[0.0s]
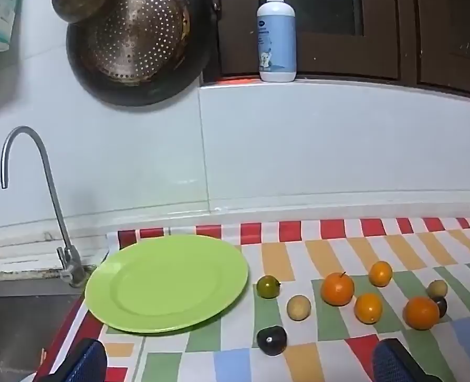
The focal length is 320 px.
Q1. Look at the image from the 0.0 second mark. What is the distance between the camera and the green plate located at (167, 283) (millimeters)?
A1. 409 mm

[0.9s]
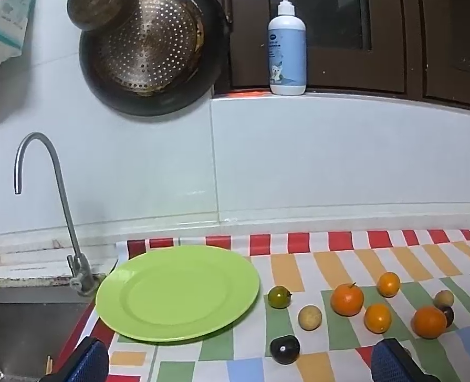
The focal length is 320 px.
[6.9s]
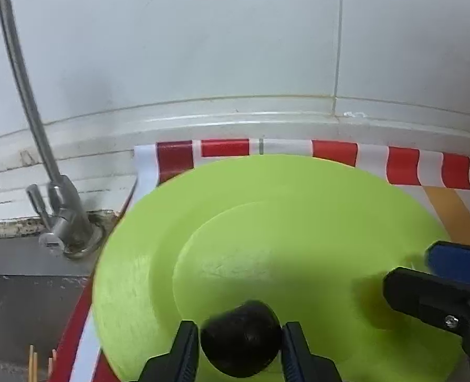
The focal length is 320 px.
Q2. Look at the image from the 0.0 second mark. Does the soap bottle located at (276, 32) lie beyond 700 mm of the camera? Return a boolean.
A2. False

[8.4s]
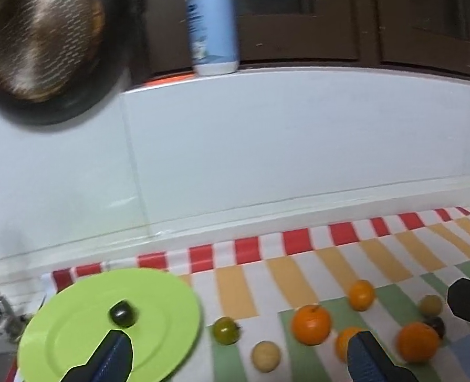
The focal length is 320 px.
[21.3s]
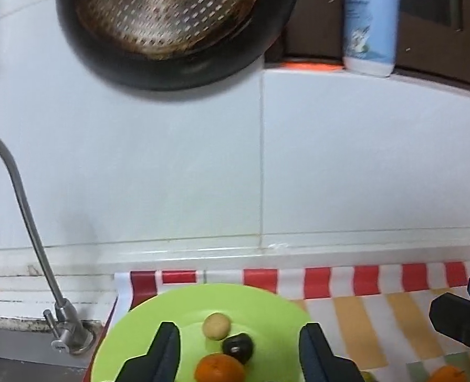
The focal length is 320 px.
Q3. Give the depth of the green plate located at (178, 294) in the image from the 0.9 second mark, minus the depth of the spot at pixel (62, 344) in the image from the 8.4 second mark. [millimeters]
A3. 114 mm

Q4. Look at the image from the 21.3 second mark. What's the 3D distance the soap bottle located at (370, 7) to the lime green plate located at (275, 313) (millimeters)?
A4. 338 mm

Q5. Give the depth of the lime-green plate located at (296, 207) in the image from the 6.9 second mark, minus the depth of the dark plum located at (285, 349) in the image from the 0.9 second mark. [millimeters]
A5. -53 mm

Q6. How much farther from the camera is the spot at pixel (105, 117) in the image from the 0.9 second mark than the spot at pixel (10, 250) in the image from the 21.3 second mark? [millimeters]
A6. 113 mm

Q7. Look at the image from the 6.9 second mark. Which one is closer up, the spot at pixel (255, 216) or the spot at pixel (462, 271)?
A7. The spot at pixel (462, 271)

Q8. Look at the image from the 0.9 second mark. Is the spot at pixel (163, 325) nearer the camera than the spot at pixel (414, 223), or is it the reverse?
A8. The spot at pixel (163, 325)

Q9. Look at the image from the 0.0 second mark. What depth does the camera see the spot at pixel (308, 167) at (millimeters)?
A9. 522 mm

